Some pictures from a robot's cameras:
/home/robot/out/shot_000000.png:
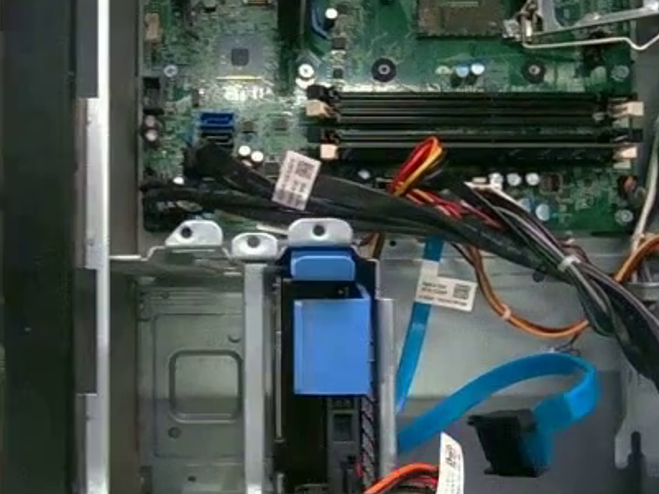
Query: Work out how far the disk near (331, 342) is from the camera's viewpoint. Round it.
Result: 0.18 m
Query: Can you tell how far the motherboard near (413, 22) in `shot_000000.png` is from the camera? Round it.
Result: 0.33 m
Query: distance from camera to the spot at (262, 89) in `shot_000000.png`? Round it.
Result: 0.32 m
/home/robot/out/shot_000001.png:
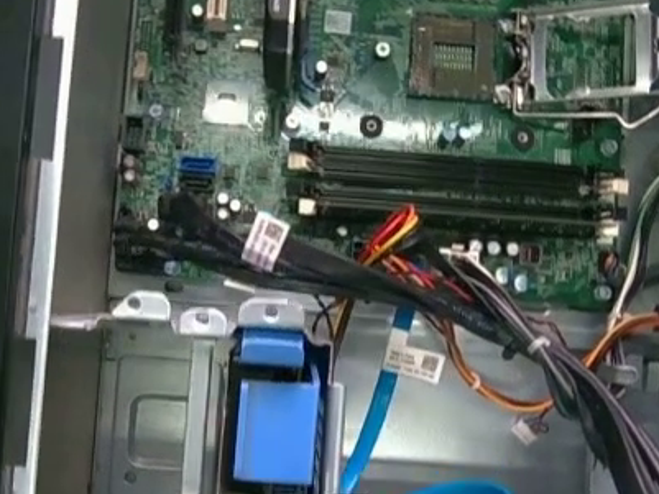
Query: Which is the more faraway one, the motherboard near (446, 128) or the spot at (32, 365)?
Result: The motherboard near (446, 128)
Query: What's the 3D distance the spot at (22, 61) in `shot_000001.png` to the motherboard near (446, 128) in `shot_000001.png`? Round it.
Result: 0.21 m
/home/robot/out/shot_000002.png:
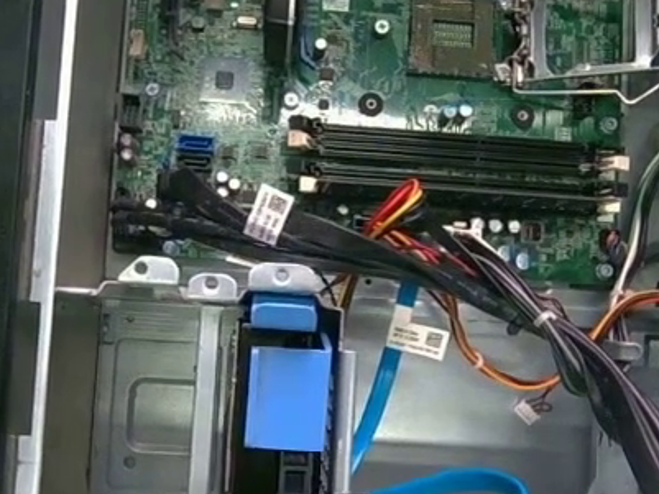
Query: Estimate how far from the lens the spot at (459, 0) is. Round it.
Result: 0.33 m
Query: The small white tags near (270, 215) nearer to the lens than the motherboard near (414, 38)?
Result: Yes
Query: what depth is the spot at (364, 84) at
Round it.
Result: 0.32 m
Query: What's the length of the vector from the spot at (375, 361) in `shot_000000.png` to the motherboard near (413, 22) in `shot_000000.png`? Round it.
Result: 0.20 m
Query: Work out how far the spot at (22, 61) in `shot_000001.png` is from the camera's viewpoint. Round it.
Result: 0.15 m
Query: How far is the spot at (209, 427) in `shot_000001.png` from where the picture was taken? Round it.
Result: 0.17 m
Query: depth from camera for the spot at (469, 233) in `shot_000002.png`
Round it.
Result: 0.29 m
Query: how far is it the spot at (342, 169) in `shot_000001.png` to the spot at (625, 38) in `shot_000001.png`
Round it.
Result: 0.16 m
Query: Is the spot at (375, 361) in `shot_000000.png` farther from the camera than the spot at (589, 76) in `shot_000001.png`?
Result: No
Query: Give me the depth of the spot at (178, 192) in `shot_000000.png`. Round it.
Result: 0.27 m
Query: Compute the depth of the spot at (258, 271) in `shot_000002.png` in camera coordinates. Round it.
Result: 0.17 m
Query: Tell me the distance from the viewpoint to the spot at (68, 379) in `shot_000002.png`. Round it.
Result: 0.25 m
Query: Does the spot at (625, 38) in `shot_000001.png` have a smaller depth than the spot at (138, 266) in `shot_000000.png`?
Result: No
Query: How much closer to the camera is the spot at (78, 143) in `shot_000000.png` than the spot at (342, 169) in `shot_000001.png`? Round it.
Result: 0.15 m
